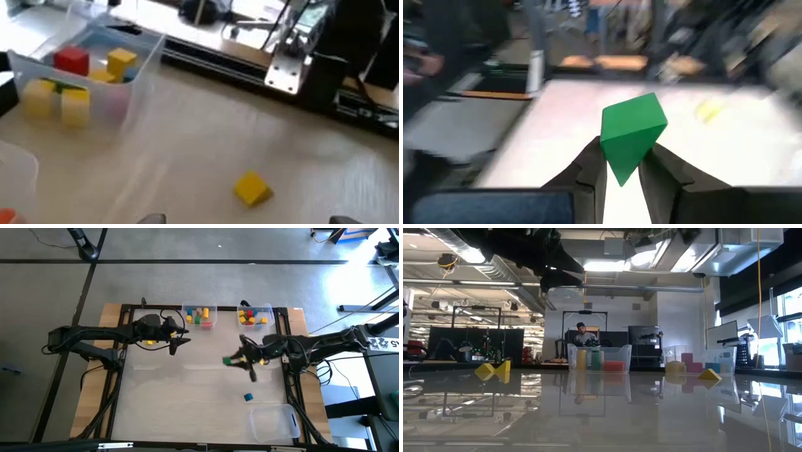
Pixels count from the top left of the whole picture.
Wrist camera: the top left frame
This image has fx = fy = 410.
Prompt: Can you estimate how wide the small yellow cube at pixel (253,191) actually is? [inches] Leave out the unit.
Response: 1.5

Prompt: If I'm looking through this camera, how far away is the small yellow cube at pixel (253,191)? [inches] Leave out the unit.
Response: 17.2

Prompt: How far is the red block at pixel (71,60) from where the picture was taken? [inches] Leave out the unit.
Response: 18.5

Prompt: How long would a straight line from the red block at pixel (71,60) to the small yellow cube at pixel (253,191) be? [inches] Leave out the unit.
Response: 10.1

